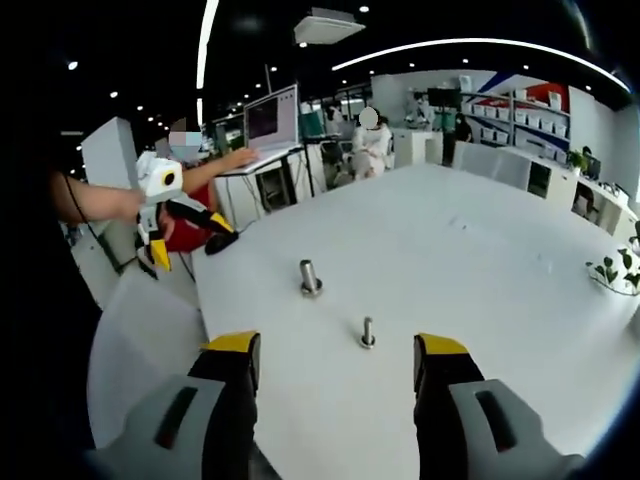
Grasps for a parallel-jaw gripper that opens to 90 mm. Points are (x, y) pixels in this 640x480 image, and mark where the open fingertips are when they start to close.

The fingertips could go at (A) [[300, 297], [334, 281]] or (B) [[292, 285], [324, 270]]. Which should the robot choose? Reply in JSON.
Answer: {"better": "B", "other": "misses"}

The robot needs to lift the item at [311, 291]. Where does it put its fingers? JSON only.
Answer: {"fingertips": [[296, 276], [323, 279]]}

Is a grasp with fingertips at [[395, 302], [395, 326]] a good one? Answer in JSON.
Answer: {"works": false, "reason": "misses"}

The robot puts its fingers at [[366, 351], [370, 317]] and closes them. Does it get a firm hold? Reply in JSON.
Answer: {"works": true}

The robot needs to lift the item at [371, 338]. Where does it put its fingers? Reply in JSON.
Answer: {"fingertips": [[356, 348], [377, 319]]}

